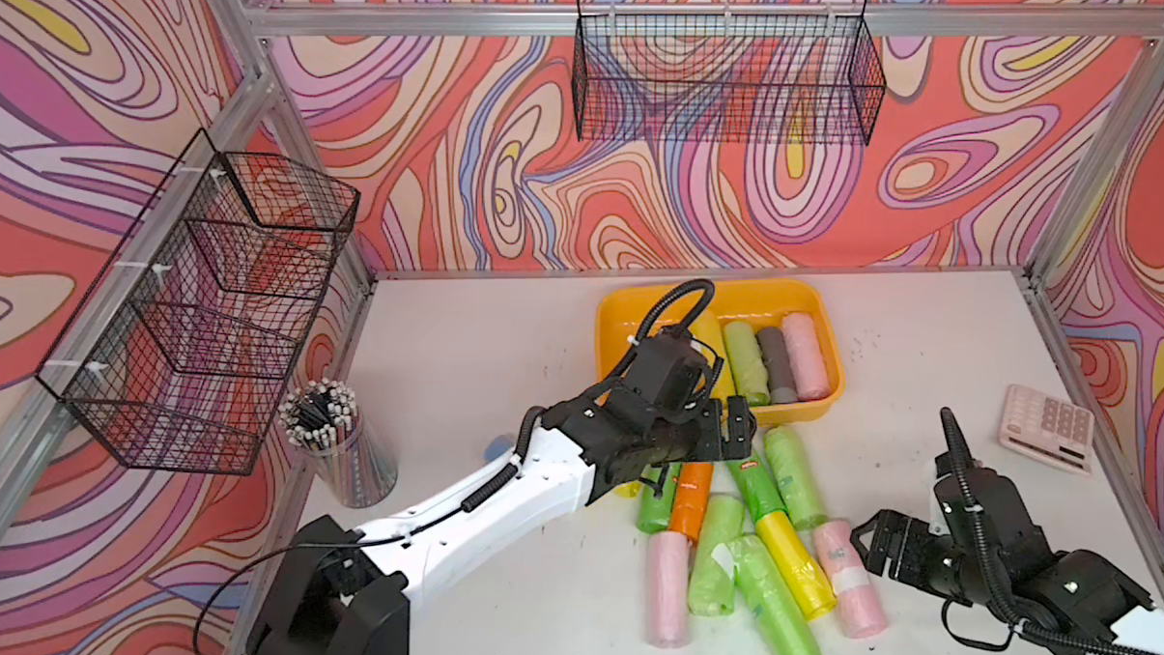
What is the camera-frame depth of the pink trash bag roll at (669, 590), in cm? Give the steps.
Edges: (669, 533), (669, 648)
Physical size ≈ 13.4 cm
Size in pixels = 648 - 533 = 115 px
Focal length ≈ 710 px
Depth = focal length · physical size / size in pixels = 710 · 13.4 / 115 = 82.7 cm
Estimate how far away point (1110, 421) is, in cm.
108.0
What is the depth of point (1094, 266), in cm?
111.5
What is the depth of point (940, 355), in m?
1.119
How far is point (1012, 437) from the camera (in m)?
0.986
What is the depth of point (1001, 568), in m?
0.594
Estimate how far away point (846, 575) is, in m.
0.851
